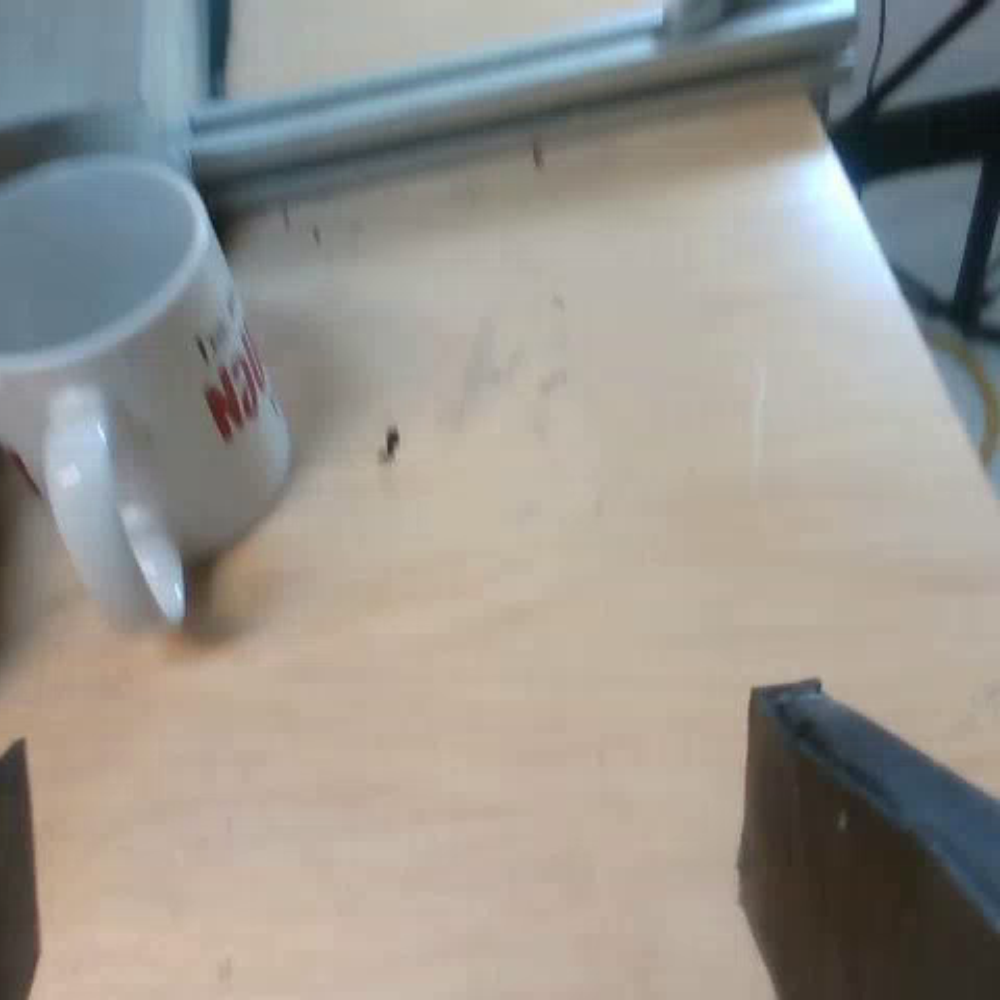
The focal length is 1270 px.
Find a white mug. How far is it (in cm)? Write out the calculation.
Location: (76, 303)
Edge pixels: (8, 181), (237, 537)
Size in pixels = √((237 - 8)² + (537 - 181)²) = 423 px
True size ≈ 12.0 cm
Depth = focal length × true size / size in pixels = 1270 × 12.0 / 423 = 36.0 cm
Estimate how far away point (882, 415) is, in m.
0.366
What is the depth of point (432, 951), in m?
0.298
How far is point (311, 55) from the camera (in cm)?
53.6
